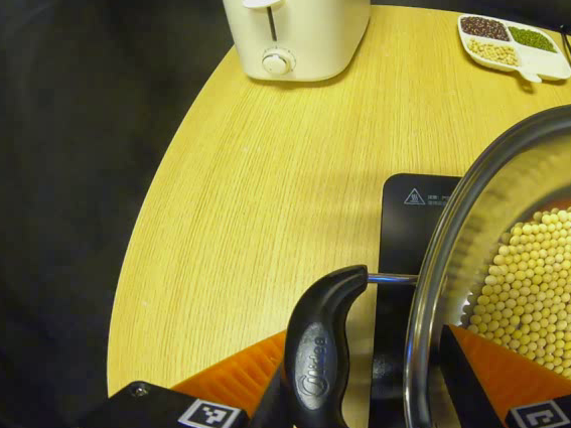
<question>How much greater is the camera distance to the point at [148, 283] than to the point at [553, 407]? In cm, please.</question>
<answer>21.9</answer>
<question>From where this photo was taken, how far away is the point at [277, 229]? In cm, please.</question>
<answer>26.4</answer>
<question>Is it the case that the point at [423, 135] is closer to the camera than the point at [188, 340]?</question>
<answer>no</answer>
<question>Camera-to-point at [290, 277] range? In cm, please.</question>
<answer>24.3</answer>
